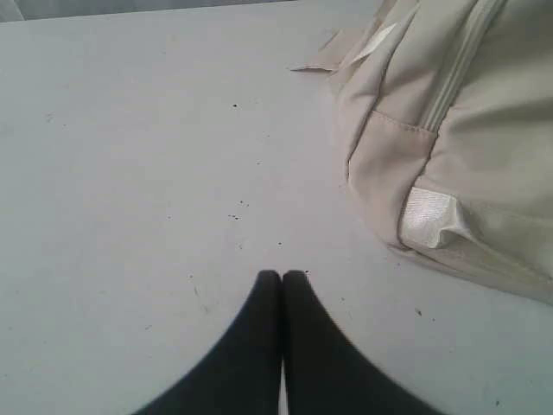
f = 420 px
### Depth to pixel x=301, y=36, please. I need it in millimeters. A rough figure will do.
557

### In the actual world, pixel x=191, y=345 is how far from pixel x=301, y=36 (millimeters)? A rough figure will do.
432

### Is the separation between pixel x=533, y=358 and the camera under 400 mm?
yep

